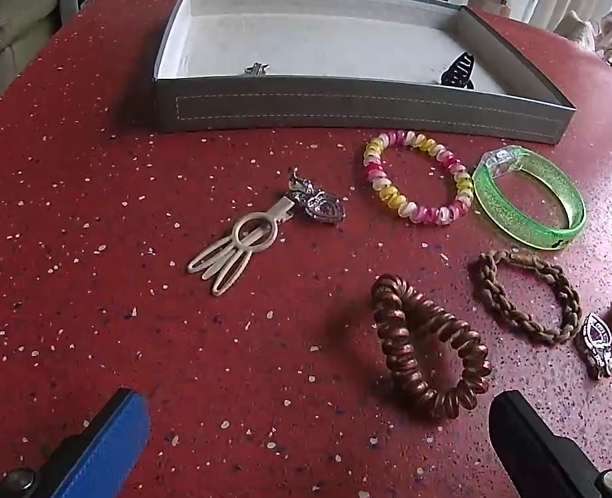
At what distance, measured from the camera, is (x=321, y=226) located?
7.67 inches

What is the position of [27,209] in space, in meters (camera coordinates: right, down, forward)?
(-0.153, -0.024, 0.188)

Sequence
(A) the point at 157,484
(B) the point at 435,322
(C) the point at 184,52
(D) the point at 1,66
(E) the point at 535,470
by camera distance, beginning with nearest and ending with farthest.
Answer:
(E) the point at 535,470 → (A) the point at 157,484 → (B) the point at 435,322 → (C) the point at 184,52 → (D) the point at 1,66

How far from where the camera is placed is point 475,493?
0.403 ft

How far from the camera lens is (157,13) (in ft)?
1.197

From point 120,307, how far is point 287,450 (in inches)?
3.50

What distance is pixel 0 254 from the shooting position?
0.169 meters

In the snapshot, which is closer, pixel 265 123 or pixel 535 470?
pixel 535 470

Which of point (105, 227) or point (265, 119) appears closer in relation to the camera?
point (105, 227)

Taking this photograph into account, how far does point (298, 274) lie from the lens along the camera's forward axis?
17.7 centimetres

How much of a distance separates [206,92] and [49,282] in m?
0.128

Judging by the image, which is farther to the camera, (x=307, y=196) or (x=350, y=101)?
(x=350, y=101)

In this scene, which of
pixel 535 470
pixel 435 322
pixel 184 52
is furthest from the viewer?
pixel 184 52

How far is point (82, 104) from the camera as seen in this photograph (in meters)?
0.252

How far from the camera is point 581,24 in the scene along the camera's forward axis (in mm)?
711

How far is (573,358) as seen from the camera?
16.2cm

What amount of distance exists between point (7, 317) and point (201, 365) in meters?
0.097

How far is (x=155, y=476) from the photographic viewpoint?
0.119m

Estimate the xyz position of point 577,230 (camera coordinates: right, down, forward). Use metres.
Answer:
(0.153, -0.013, 0.197)

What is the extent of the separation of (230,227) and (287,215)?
0.027m

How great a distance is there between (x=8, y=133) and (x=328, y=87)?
0.740 ft

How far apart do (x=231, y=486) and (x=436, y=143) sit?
21.2 centimetres

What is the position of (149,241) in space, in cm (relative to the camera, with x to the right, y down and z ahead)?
(-7.2, -0.4, 18.0)
